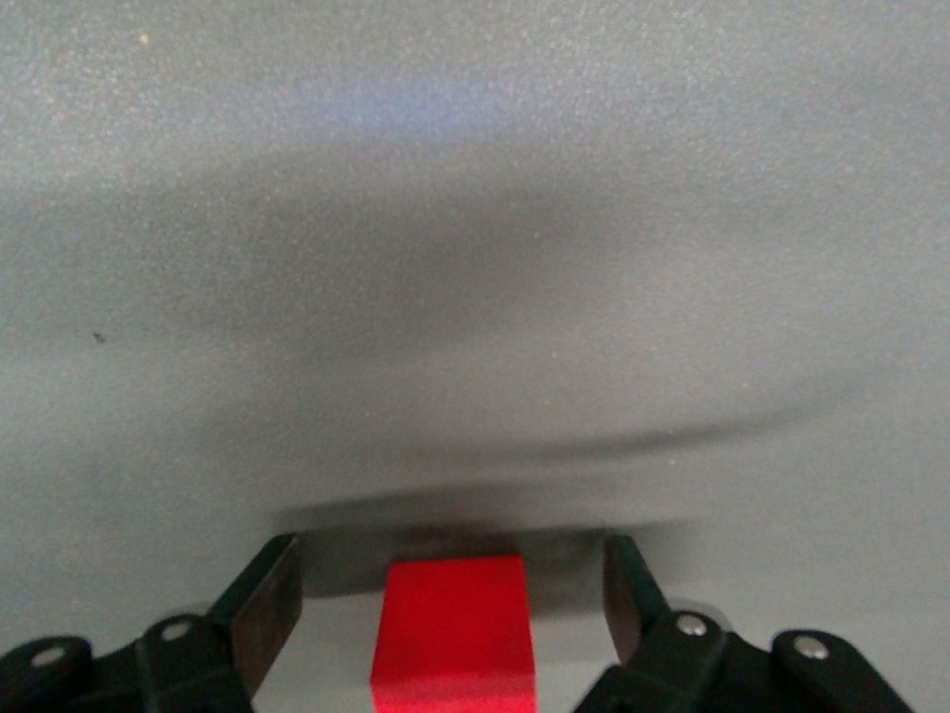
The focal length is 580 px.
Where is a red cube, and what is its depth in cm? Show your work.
Pixel: (453, 645)
Edges: (379, 634), (529, 634)
Size in the image = 529 - 379 = 150 px
Physical size ≈ 3.3 cm
Depth = focal length · physical size / size in the image = 580 · 3.3 / 150 = 12.8 cm
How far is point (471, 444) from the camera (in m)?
0.136
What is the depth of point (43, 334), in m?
0.122
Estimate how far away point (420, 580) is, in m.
0.139
